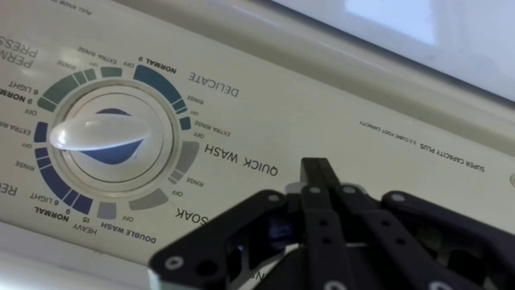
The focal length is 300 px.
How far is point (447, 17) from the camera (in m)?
0.177
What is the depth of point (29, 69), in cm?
17.1
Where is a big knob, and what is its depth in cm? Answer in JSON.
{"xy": [114, 137], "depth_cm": 14.7}
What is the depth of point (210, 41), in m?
0.192
